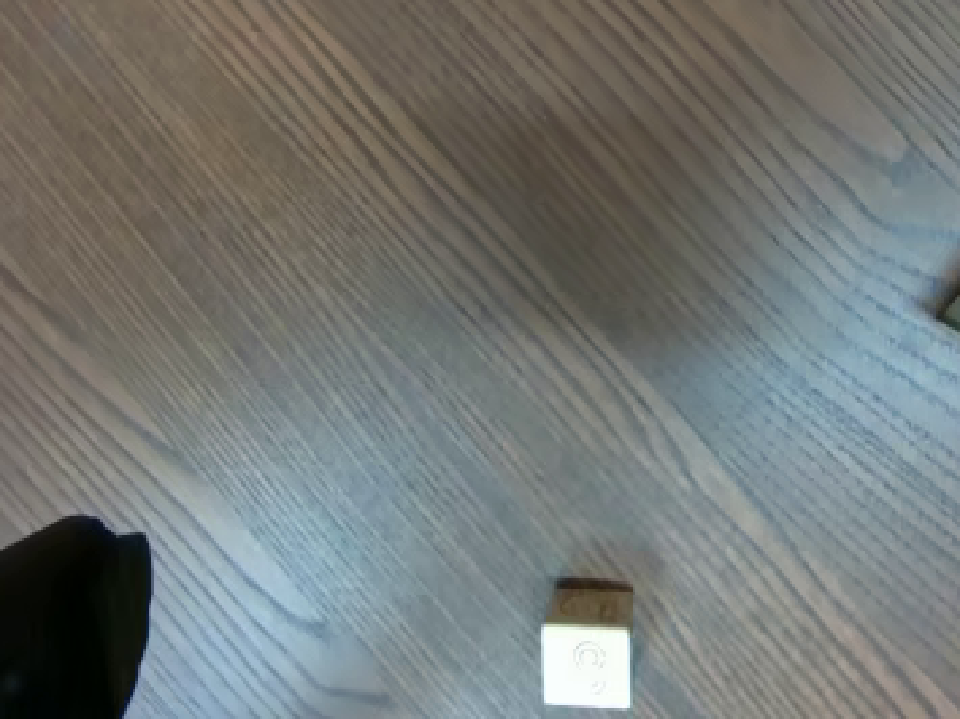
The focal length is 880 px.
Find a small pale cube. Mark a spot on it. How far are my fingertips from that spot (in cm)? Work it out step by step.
Where the fingertips would meet: at (539, 574), depth ~ 9.5 cm
Small pale cube: at (585, 633), depth ~ 30.3 cm
Forward = object depth - fingertip depth = 30.3 - 9.5 = 20.8 cm
Right of the fingertips ~ 1.4 cm
Down from the fingertips ~ 9.4 cm
Distance = sqrt(forward**2 + right**2 + down**2) = sqrt(20.8**2 + 1.4**2 + 9.4**2) = 22.9 cm
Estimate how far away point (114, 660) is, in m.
0.092
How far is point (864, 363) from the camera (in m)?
0.311
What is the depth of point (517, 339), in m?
0.328
